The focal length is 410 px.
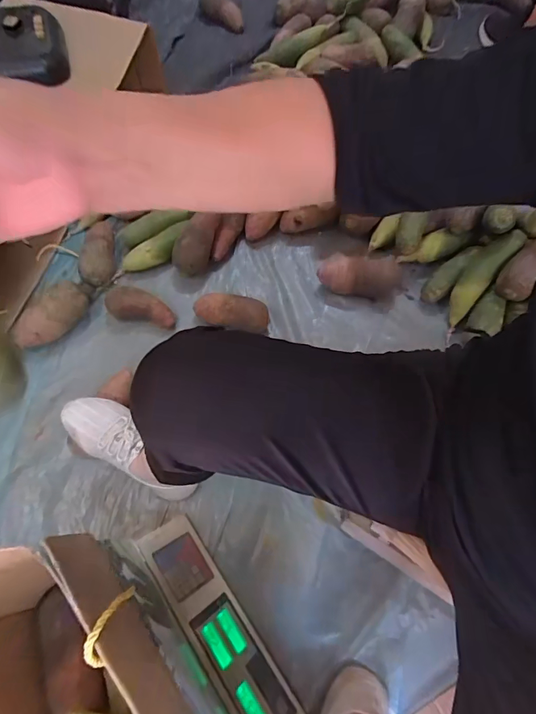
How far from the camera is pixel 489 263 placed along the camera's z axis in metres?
0.810

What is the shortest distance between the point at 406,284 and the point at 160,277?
527 millimetres

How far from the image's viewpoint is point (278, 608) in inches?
25.55

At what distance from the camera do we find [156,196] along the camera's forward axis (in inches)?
9.30

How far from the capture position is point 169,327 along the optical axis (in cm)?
80.6

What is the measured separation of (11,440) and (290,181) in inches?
28.12

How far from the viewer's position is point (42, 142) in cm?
18.5

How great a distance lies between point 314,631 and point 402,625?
0.133m

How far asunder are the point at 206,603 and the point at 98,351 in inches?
19.28

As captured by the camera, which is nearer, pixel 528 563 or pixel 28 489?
pixel 528 563

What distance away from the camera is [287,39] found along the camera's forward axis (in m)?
1.064

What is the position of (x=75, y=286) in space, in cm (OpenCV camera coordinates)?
(-38.2, -14.1, 81.0)

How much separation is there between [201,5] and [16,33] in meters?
0.617

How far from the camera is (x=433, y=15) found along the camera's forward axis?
1196 millimetres

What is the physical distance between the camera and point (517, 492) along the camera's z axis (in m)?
0.283

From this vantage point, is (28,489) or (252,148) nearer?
(252,148)

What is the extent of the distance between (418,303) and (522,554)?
2.074ft

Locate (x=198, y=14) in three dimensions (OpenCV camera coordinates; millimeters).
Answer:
(-208, -1019, 1203)

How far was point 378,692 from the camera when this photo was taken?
1.849 ft

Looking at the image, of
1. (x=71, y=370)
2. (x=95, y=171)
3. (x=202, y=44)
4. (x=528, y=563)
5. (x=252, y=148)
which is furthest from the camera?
(x=202, y=44)

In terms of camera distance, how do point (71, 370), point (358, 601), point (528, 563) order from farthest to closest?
1. point (71, 370)
2. point (358, 601)
3. point (528, 563)

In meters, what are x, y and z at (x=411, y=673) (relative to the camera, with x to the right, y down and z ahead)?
(0.209, 0.461, 0.606)

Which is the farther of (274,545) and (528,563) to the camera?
(274,545)
